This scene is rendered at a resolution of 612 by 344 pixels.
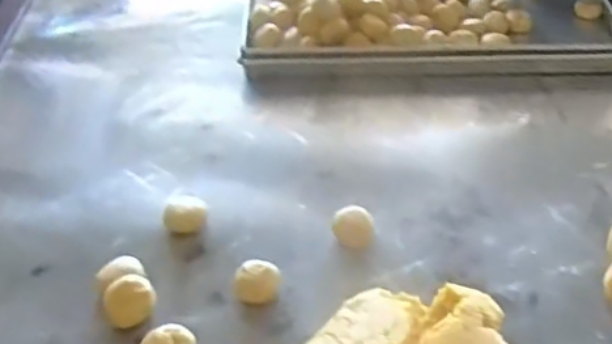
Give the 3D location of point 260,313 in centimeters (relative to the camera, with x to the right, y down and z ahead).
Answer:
(-3.7, 11.9, 65.2)

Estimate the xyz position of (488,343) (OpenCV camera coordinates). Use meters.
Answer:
(0.125, 0.118, 0.509)

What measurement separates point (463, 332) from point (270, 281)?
0.201 metres

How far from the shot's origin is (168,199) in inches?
29.57

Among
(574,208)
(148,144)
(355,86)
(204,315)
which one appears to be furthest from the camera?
(355,86)

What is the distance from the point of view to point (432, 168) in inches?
30.92

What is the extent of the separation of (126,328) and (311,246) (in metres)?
0.175

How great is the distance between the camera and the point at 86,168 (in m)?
0.798

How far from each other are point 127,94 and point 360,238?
1.213 ft

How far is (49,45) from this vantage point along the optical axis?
3.265ft

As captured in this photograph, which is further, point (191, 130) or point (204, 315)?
point (191, 130)

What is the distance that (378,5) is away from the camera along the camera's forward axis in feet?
3.096

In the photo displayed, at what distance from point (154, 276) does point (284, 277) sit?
110mm

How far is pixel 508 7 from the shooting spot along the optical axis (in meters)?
0.990

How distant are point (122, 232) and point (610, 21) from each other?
26.53 inches

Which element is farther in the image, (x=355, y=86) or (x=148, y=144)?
(x=355, y=86)

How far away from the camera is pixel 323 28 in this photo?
35.92 inches

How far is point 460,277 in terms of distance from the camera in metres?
0.650

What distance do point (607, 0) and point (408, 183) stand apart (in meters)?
0.446

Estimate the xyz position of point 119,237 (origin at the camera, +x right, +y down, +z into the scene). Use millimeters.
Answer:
(-166, 58, 713)

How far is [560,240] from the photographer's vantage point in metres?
0.683

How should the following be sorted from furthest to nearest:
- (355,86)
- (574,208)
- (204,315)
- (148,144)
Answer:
(355,86)
(148,144)
(574,208)
(204,315)

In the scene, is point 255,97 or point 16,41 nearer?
point 255,97
